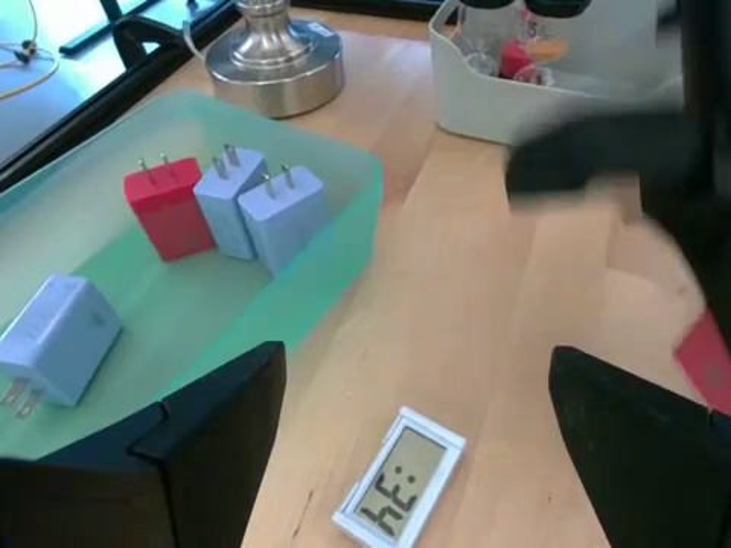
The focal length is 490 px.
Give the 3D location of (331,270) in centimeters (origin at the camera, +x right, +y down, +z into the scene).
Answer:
(-1.9, -0.2, 27.6)

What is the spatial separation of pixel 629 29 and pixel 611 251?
23.5cm

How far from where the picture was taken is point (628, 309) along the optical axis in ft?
0.95

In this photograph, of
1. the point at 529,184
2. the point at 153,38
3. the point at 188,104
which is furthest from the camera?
the point at 153,38

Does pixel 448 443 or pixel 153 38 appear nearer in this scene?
pixel 448 443

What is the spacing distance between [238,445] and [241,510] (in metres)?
0.01

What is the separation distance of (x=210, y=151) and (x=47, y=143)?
15.4 cm

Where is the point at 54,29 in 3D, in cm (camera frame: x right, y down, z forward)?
(-163.4, -128.3, 258.8)

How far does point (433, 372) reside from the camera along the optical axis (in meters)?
0.27

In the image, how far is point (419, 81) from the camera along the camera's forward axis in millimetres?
467

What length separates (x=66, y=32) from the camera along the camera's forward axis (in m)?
2.55

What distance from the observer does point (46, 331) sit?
0.806ft

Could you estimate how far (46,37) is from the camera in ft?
8.33

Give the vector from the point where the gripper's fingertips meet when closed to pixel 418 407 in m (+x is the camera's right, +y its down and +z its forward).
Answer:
(0.017, 0.050, 0.149)

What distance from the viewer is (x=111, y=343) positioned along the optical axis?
0.29m

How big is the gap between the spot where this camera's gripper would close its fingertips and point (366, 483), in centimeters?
13.6

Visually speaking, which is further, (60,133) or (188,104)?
(60,133)

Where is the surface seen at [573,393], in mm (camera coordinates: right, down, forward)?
(40, 23, 94)

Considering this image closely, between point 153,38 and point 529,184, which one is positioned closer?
point 529,184

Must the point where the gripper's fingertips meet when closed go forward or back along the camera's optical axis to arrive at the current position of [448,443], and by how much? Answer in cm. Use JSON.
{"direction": "forward", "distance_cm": 12.1}

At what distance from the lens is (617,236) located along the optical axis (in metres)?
0.33

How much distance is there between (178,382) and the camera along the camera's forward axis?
0.21 metres

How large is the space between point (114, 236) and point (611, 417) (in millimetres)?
354

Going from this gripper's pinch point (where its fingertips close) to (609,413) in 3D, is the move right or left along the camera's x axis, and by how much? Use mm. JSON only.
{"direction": "right", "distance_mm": 30}

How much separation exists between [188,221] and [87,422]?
13.0cm

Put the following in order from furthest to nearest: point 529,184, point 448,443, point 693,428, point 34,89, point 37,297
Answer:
1. point 34,89
2. point 37,297
3. point 448,443
4. point 529,184
5. point 693,428

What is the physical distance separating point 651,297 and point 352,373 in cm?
18.5
